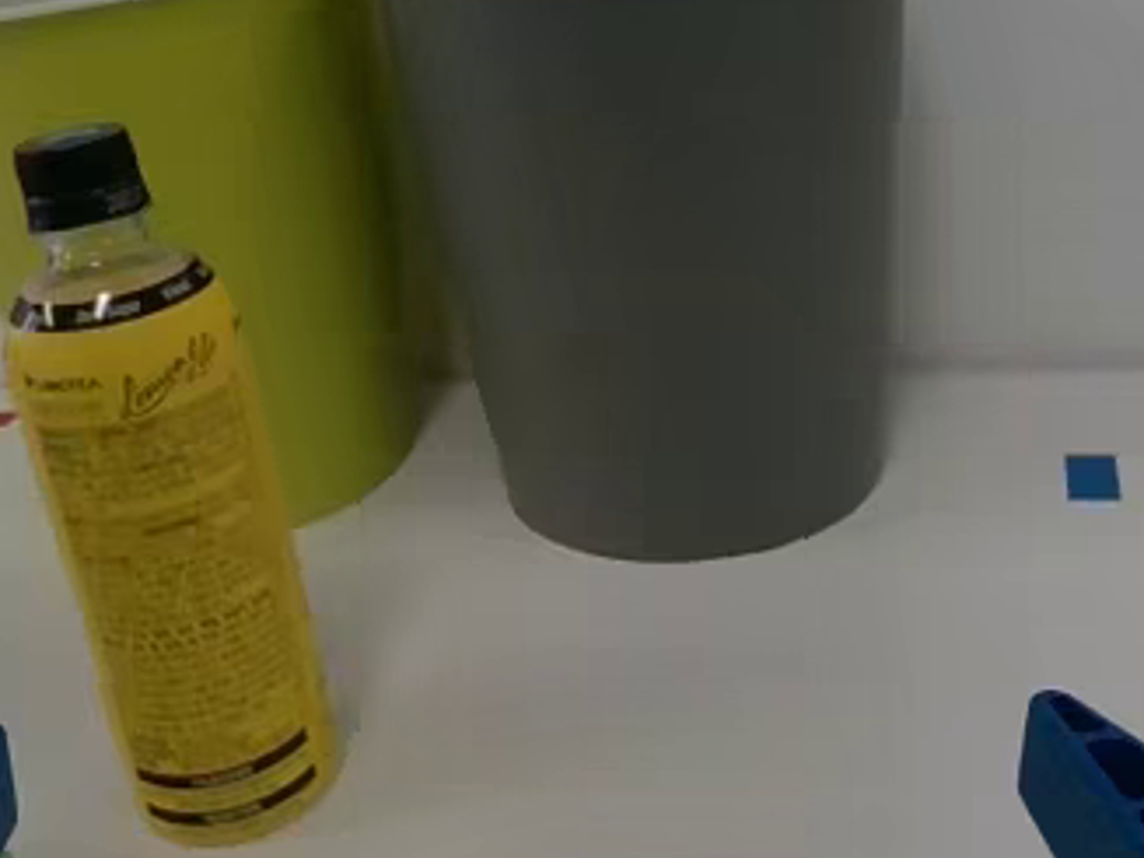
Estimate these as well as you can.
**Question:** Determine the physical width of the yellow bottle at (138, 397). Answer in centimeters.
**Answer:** 5.8

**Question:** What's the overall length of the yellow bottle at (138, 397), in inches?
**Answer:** 8.1

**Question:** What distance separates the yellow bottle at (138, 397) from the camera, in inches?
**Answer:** 13.7

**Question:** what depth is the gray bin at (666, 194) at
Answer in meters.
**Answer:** 0.448

